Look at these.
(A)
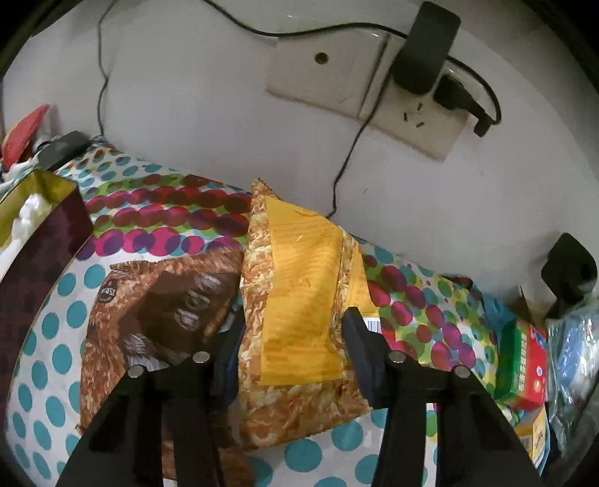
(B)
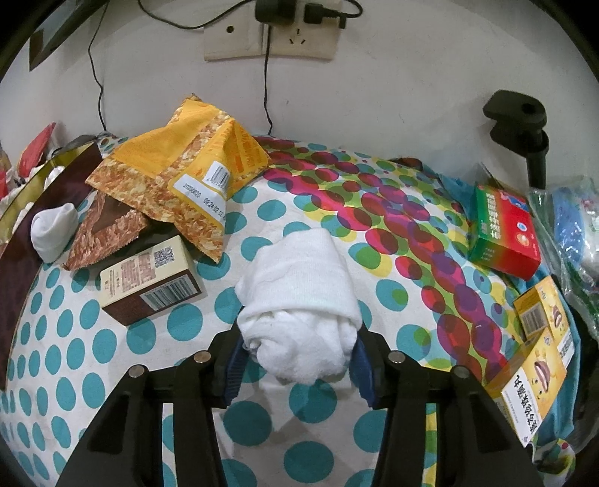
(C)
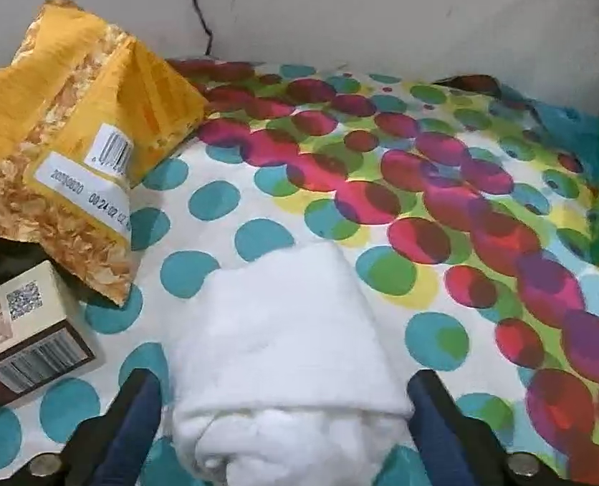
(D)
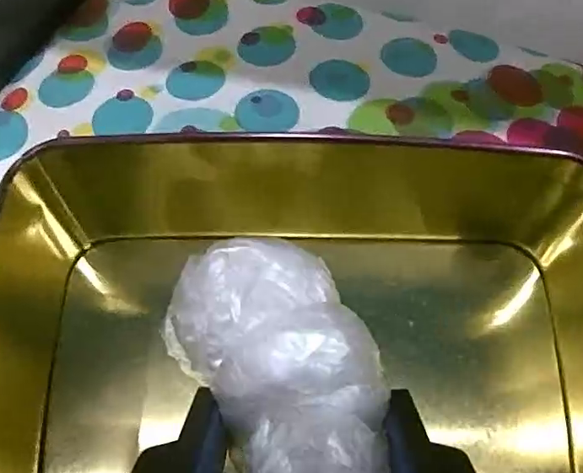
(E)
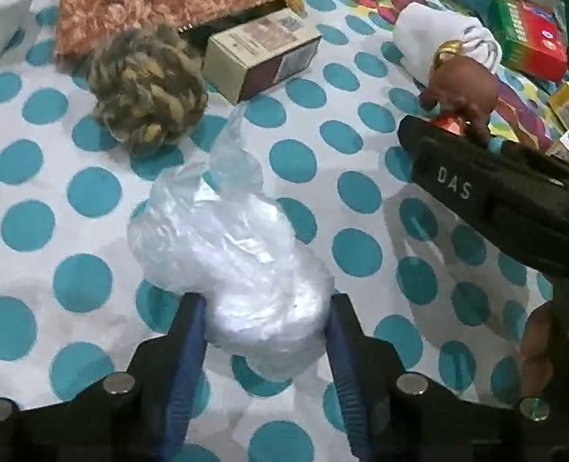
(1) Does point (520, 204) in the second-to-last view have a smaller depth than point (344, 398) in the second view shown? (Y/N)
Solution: N.
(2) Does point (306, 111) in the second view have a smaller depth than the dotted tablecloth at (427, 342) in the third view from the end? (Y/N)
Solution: N.
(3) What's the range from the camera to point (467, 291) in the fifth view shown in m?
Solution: 0.20
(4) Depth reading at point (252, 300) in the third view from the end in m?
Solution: 0.11
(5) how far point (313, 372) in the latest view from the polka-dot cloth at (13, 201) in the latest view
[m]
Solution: 0.14
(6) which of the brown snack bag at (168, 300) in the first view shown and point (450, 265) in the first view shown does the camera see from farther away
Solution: point (450, 265) in the first view shown
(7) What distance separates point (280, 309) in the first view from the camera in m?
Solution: 0.09
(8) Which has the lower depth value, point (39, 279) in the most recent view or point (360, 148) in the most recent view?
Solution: point (39, 279) in the most recent view
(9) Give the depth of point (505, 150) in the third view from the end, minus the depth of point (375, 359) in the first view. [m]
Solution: 0.16
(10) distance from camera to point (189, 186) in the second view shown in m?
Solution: 0.13
